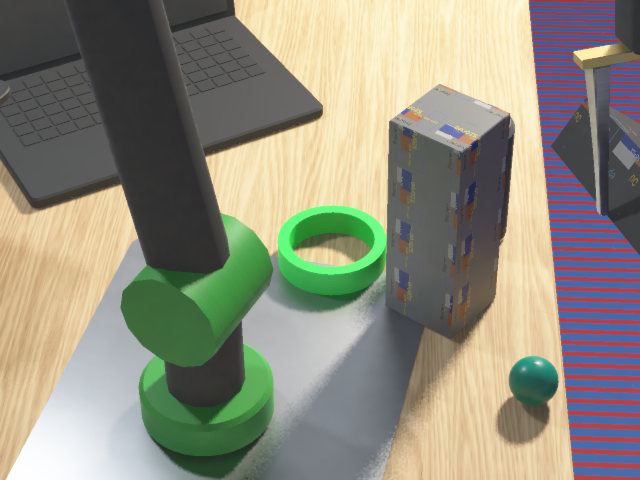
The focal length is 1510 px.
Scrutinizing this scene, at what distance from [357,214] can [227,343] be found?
27.2 cm

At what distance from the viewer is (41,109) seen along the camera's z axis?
4.981ft

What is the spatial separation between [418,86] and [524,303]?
13.64 inches

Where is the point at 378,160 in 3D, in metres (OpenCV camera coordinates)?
(0.057, -0.077, 1.464)

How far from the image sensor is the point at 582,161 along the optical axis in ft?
2.99

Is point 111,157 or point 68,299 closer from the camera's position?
point 68,299

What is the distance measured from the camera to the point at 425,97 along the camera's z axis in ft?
3.94

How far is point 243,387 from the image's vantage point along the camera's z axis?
117.6 cm

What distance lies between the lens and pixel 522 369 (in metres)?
1.19

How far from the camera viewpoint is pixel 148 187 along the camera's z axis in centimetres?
103.9

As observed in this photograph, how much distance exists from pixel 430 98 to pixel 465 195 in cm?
8.5

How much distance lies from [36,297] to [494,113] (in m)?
0.43

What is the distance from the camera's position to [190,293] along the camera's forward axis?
1.07 m

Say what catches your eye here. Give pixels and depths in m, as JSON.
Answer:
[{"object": "laptop", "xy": [64, 109], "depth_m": 1.518}, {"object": "box", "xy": [445, 208], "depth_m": 1.186}]

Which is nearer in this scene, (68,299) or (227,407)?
(227,407)

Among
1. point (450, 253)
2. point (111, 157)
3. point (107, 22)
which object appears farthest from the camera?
point (111, 157)

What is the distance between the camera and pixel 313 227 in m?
1.37

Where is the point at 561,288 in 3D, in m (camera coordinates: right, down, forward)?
(0.439, 0.088, 2.740)
